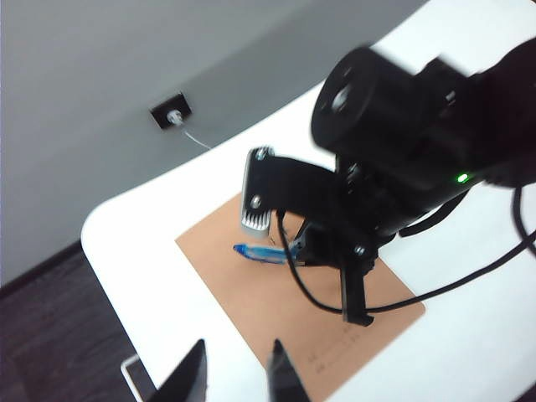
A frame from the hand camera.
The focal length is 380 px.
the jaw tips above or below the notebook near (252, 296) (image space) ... below
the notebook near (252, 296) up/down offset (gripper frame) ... 23.3 cm down
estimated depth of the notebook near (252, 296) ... 44.4 cm
